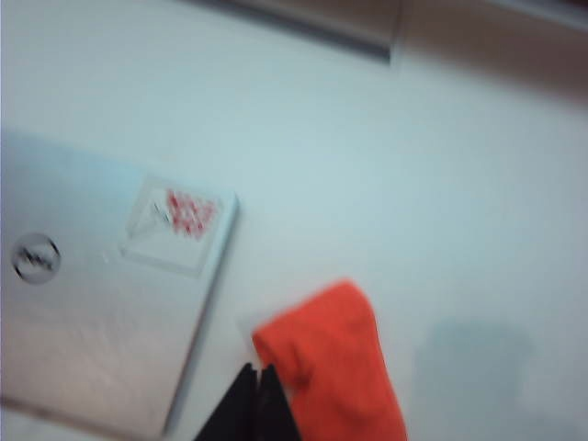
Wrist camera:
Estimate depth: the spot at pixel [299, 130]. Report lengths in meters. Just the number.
0.475

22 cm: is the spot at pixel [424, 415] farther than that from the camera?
Yes

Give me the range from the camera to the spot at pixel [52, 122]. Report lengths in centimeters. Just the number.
44.8

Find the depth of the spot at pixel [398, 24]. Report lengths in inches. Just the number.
20.9

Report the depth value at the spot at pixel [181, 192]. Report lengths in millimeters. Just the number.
422

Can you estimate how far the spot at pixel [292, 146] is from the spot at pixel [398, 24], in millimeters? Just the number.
220

